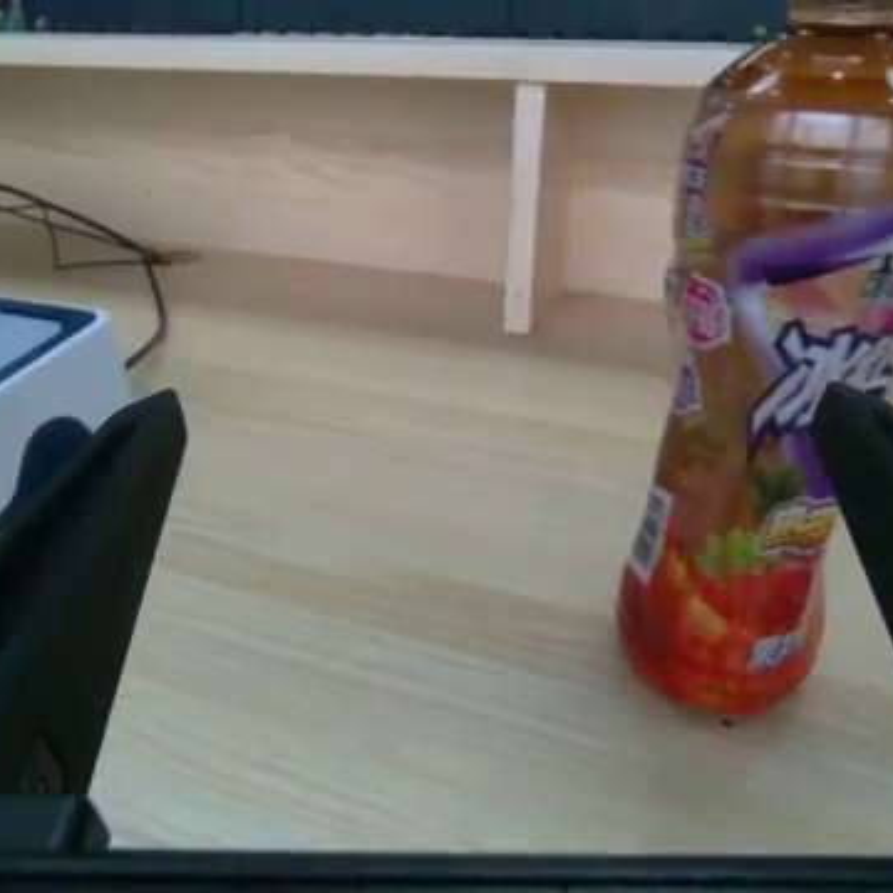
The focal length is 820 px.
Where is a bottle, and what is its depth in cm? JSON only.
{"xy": [822, 150], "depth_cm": 17.4}
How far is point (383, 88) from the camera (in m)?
0.634
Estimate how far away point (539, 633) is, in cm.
30.2
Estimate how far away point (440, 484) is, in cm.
39.0
